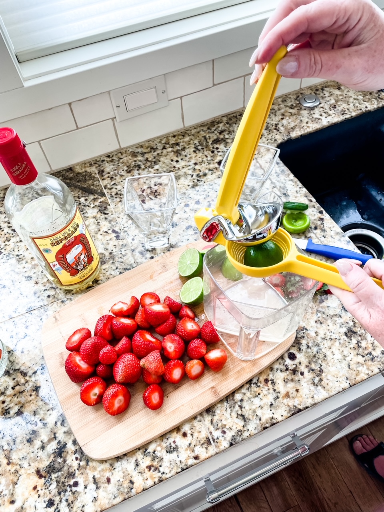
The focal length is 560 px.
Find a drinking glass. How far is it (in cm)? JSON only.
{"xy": [151, 206], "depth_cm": 77.3}
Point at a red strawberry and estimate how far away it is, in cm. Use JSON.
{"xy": [78, 367], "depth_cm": 62.0}
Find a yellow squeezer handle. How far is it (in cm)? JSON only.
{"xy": [247, 140], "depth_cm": 50.1}
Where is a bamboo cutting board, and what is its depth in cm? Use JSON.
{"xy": [175, 394], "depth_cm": 61.7}
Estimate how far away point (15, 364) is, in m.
0.662
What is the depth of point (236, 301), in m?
0.652
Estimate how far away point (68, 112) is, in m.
0.793
